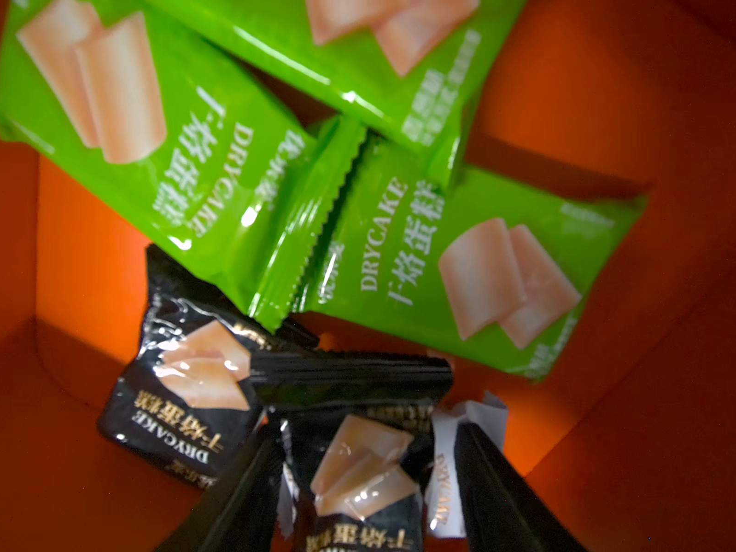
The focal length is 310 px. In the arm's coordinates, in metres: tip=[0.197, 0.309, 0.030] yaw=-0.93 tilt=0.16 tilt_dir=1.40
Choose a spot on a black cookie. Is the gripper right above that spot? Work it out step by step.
Black cookie: pixel (360, 477)
Going straight down, the gripper lands at: (355, 449)
Gap right in the picture ≈ 0.002 m
Gap up in the picture ≈ 0.008 m, after correcting for the viewing angle (in raw pixels, the point is below the landing spot)
Picture right, in the arm's axes = (cos(yaw), sin(yaw)) = (cos(-0.93), sin(-0.93)) = (0.598, -0.802)
Picture up, in the arm's axes = (-sin(yaw), cos(yaw)) = (0.802, 0.598)
Move = gap right × picture right + gap up × picture up = 0.002 × (0.598, -0.802) + 0.008 × (0.802, 0.598) = (0.008, 0.003) m
New position = tip + move = (0.197, 0.309) + (0.008, 0.003) = (0.205, 0.312) m
Distance to move = √(0.008² + 0.003²) = 0.009 m
Lined up (within 0.02 m)? 0.009 < 0.02, so yes
